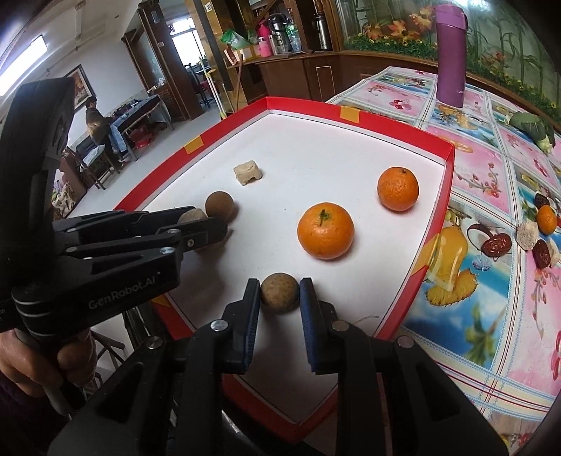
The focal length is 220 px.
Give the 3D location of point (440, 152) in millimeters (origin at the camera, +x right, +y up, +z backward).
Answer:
(165, 80, -162)

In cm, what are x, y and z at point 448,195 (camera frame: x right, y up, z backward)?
(12.1, 2.5, -11.6)

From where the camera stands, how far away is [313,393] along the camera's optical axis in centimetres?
9.1

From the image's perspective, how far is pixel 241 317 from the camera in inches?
3.29

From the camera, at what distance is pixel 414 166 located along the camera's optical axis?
0.173 metres

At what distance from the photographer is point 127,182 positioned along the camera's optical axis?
2270mm

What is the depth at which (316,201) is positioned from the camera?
168 millimetres

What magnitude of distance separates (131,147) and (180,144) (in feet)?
4.393

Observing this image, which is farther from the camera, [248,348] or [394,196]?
[394,196]

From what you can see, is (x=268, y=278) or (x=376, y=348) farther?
(x=268, y=278)

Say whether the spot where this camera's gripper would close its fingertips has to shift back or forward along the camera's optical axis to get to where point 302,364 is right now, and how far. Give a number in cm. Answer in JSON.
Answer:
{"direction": "back", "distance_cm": 2.6}

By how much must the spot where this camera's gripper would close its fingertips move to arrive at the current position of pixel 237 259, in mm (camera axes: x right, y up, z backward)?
(-30, 17, -22)

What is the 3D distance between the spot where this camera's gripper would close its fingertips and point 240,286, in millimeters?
27

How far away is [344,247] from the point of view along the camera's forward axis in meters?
0.122

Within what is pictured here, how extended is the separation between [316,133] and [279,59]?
1.400 meters

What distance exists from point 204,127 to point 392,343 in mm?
3131

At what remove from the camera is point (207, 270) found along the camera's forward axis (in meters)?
0.151

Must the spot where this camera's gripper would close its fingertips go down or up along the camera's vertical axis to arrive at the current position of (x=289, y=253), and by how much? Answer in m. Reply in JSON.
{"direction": "up", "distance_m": 0.021}

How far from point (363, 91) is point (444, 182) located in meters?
0.278

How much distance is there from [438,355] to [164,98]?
14.177 feet

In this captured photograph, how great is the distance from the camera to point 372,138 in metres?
0.209

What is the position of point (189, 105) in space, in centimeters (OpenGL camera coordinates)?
(-147.2, 210.0, -294.1)

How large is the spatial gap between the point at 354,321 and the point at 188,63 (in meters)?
4.204

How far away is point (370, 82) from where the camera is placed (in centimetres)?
34.6

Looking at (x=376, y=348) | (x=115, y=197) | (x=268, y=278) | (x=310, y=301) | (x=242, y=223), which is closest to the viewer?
(x=376, y=348)

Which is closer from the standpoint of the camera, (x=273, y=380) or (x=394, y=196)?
(x=273, y=380)

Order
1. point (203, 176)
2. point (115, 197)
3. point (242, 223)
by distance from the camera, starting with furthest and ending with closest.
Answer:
point (115, 197)
point (203, 176)
point (242, 223)
